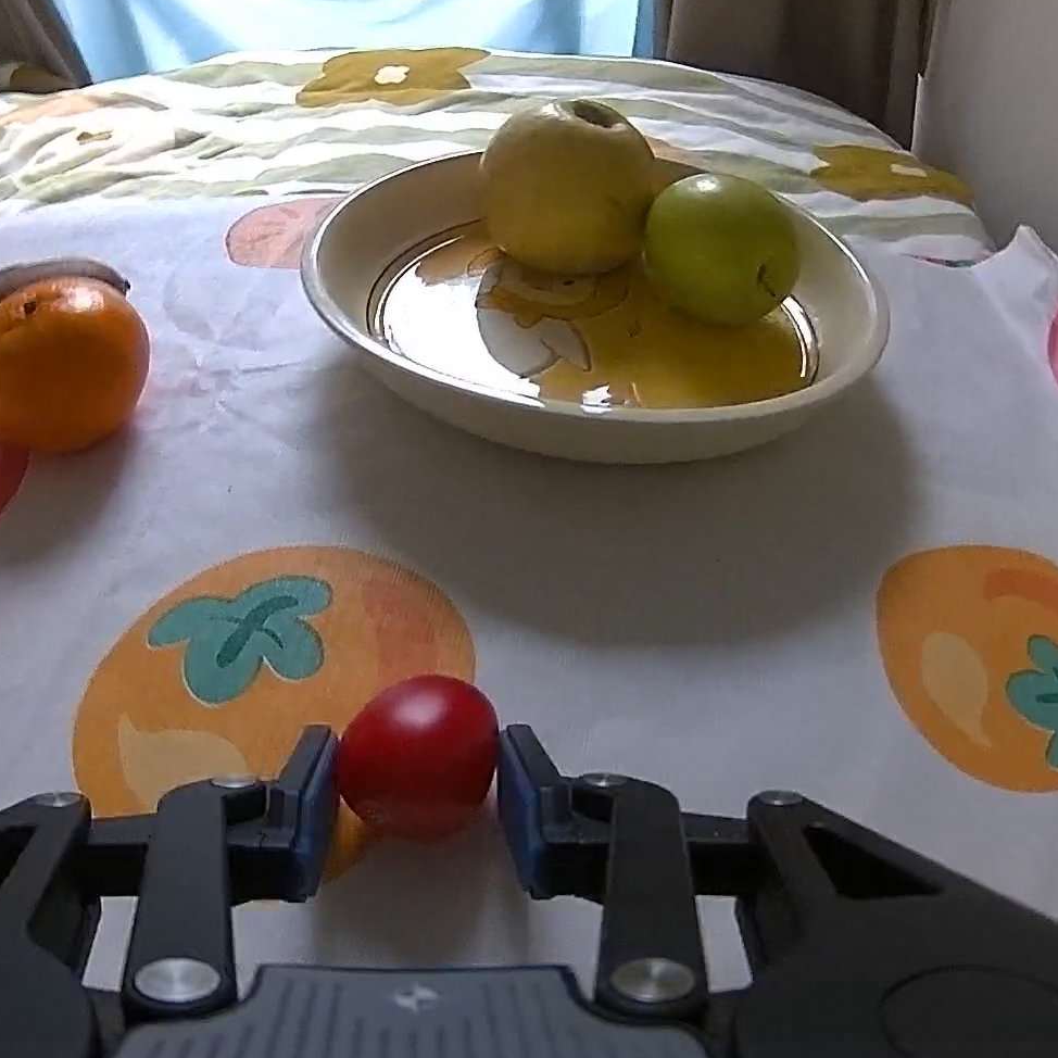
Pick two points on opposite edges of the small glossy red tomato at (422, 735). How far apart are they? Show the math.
Real size ≈ 3.0 cm
Endpoints: (397, 836), (438, 674)
Apparent size = √((438 − 397)² + (836 − 674)²) = 167 px
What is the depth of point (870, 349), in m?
0.209
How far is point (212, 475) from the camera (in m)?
0.238
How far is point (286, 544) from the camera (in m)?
0.217
